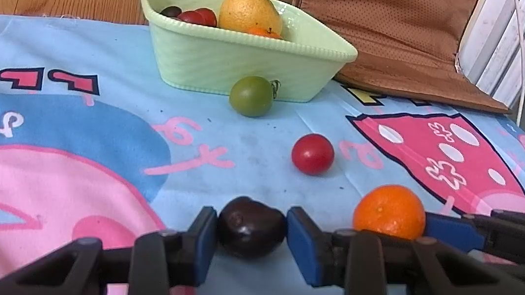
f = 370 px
[request] Is the dark plum less wide than 0.7 inches? Answer in JSON.
[reply] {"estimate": false}
[request] Imagine someone sliding the dark plum over to the orange at pixel x=389, y=211. Right or left, in the image? Answer in JSON.
[reply] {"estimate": "right"}
